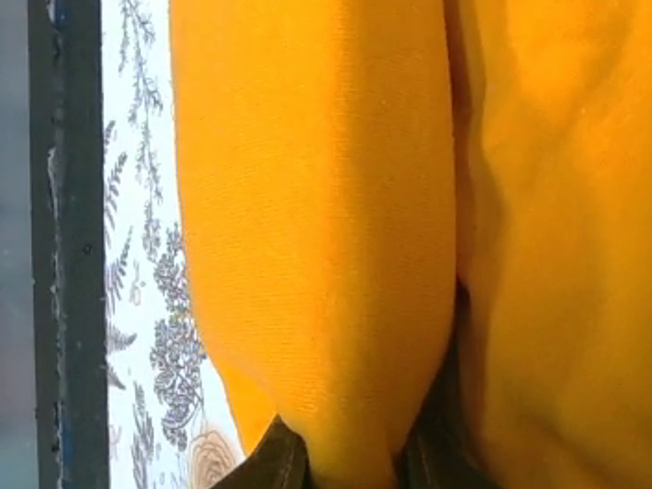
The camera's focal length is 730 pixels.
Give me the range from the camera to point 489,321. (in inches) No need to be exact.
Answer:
About 5 inches.
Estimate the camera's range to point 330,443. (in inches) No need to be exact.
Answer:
About 4 inches.
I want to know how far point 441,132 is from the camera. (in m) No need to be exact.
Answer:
About 0.12 metres.
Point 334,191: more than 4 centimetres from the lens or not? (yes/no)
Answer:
Yes.
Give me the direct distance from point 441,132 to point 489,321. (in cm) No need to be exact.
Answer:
About 3 centimetres.
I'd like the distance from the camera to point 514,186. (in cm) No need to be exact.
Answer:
About 12 centimetres.
